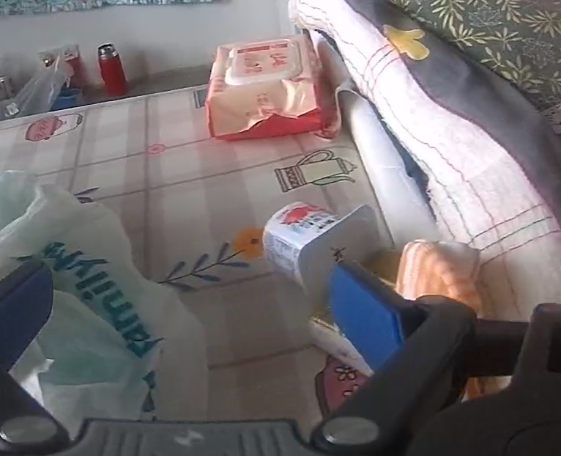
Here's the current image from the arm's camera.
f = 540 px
Question: Measure pixel [316, 181] to pixel [307, 115], straight line. Give it in centimeters. Digits only.
Answer: 8.4

Question: In this picture, how far from the camera is pixel [307, 115], in centimeters? Digits only.
Answer: 54.2

Question: how far between pixel [58, 17] and pixel [551, 67]
Give it in centimeters. Digits only.
Answer: 193.6

Question: Looking at this photo, what's the depth of pixel [142, 354], in centimeters? Digits only.
Answer: 28.2

Question: what is distance of pixel [316, 181] to the camera
Give it in centimeters. Digits only.
Answer: 49.6

Question: Which one is closer up, pixel [97, 394] or pixel [409, 172]?
Answer: pixel [97, 394]

Question: Give me the depth of pixel [58, 17]. Give it in centimeters. Digits only.
Answer: 189.9

Question: Check: pixel [551, 67] nearer than 20 cm to camera?
Answer: No

